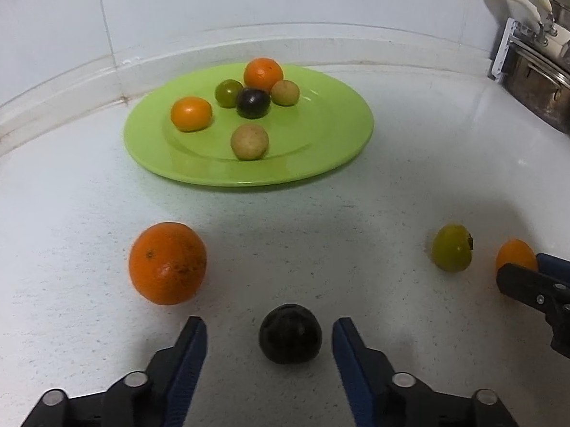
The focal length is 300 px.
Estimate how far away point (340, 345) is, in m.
0.100
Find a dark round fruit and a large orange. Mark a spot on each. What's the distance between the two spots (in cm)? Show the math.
Dark round fruit: at (290, 334), depth ≈ 11.8 cm
Large orange: at (167, 262), depth ≈ 12.7 cm
Offset across the image ≈ 6.1 cm
Depth offset = 12.7 − 11.8 = 0.9 cm
Distance = √(offset across the image² + depth offset²) = √(6.1² + 0.9²) = 6.2 cm
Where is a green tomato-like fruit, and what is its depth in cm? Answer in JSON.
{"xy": [451, 247], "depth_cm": 14.5}
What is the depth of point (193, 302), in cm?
14.9
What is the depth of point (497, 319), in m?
0.139
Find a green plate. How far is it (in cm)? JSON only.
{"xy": [321, 154], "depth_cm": 19.8}
